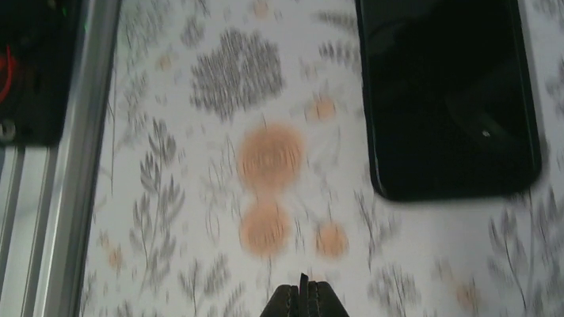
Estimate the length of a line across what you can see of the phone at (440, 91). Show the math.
True size ≈ 7.8 cm
Edges: (364, 97), (530, 85)
Apparent size = √((530 − 364)² + (97 − 85)²) = 166 px
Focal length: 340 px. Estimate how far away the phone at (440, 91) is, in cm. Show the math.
Depth = focal length × true size / apparent size = 340 × 7.8 / 166 = 16.0 cm
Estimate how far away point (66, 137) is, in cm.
22.9
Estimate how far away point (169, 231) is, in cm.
20.6
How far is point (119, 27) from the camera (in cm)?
24.0
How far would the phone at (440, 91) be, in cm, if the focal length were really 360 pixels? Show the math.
Depth = focal length × true size / apparent size = 360 × 7.8 / 166 = 16.9 cm
